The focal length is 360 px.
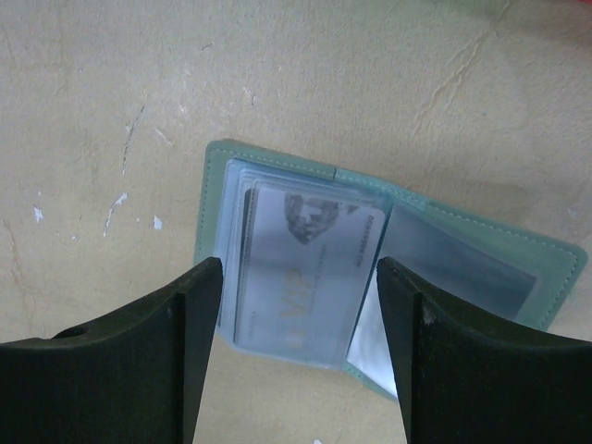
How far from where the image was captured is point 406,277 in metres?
0.119

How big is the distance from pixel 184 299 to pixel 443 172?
0.116 metres

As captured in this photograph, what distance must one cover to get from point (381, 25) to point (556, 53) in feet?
0.213

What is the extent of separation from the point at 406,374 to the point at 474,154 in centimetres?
9.3

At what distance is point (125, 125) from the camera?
0.171 metres

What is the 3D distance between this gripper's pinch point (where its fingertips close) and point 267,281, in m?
0.027

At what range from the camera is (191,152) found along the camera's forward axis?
0.170 m

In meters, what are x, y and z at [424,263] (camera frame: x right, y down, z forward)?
(0.048, 0.014, 0.142)

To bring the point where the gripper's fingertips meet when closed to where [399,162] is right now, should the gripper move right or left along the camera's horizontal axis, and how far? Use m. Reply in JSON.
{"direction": "right", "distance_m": 0.043}

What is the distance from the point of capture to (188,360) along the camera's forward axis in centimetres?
10.6

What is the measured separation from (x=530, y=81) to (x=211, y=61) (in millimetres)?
128

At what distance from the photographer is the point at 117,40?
15.7 cm

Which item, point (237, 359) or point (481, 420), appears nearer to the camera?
point (481, 420)

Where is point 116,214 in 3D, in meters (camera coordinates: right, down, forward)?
(-0.098, -0.007, 0.189)

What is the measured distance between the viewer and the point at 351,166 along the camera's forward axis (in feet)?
0.525

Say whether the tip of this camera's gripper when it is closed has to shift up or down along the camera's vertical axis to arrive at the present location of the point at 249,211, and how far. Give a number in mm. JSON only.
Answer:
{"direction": "up", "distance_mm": 23}

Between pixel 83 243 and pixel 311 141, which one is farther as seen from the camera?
pixel 83 243

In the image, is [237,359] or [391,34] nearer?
[391,34]

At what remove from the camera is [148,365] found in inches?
3.14

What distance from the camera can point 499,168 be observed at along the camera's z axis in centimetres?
15.0

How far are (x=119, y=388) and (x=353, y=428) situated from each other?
18.6 cm

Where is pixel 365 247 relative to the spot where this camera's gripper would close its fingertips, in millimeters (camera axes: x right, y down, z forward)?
(29, -7, 8)

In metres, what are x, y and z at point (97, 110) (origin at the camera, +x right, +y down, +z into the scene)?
(-0.097, -0.055, 0.170)

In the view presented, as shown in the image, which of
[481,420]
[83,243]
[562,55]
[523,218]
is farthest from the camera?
[83,243]

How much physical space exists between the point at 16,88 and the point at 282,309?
0.167 metres

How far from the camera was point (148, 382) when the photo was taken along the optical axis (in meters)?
0.079

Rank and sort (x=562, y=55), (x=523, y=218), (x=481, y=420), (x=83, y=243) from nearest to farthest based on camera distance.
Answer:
(x=481, y=420), (x=562, y=55), (x=523, y=218), (x=83, y=243)
